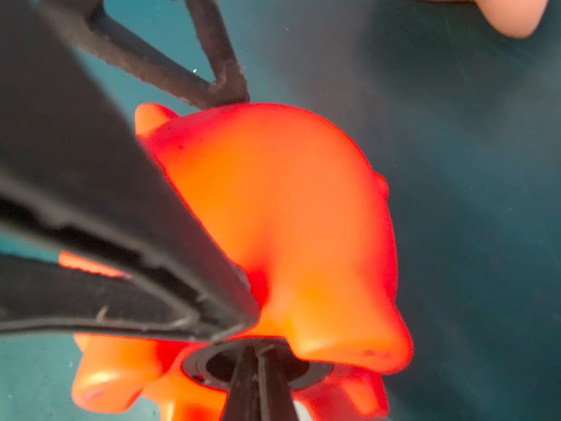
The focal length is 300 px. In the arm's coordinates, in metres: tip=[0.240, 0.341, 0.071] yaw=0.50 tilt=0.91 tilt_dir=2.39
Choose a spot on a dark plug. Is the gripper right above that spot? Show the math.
Dark plug: at (207, 367)
Where the gripper would land: (297, 355)
Error right in the image ≈ -0.010 m
Error up in the image ≈ 0.001 m
Image right, in the arm's axes = (cos(yaw), sin(yaw)) = (cos(0.50), sin(0.50)) = (0.878, 0.479)
Image up, in the arm's axes = (-sin(yaw), cos(yaw)) = (-0.479, 0.878)
Move = error right × image right + error up × image up = -0.010 × (0.878, 0.479) + 0.001 × (-0.479, 0.878) = (-0.009, -0.004) m
Goal = tip + move = (0.240, 0.341) + (-0.009, -0.004) = (0.231, 0.337) m
Length of the move = √((-0.009)² + (-0.004)²) = 0.010 m
Lined up (within 0.02 m)? 0.010 < 0.02, so yes
